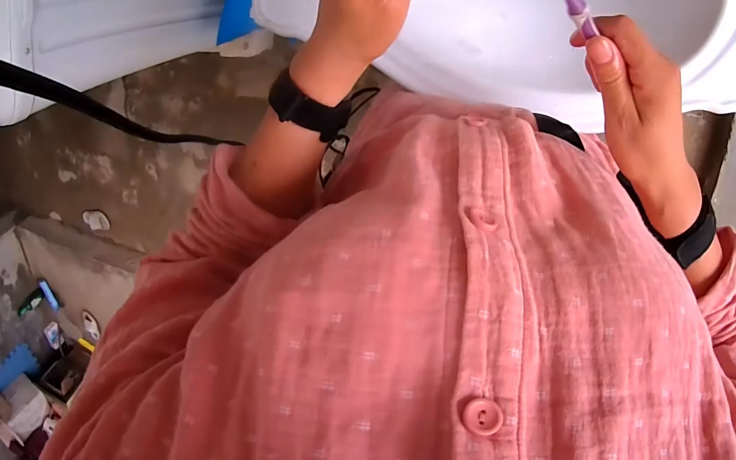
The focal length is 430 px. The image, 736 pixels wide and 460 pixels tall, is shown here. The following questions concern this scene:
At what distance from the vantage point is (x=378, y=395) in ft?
0.509

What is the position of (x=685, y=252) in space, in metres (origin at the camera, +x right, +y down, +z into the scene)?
(0.217, 0.021, 0.236)

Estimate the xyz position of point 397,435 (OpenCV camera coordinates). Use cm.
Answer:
(0.9, 7.7, 14.7)

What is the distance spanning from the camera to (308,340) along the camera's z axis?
0.544ft

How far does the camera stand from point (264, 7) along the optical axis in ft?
1.375

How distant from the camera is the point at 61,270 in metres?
1.801

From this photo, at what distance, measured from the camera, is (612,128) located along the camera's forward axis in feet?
0.729

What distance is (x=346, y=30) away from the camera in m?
0.228

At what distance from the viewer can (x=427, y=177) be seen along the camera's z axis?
22.1 centimetres

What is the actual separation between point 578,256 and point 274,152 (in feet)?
0.663

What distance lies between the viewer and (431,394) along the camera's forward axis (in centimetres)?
15.4

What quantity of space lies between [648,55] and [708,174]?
1187 mm

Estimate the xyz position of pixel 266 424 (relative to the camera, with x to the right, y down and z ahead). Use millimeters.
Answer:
(-39, 72, 144)

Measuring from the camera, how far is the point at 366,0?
210 mm

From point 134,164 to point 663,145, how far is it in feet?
5.935
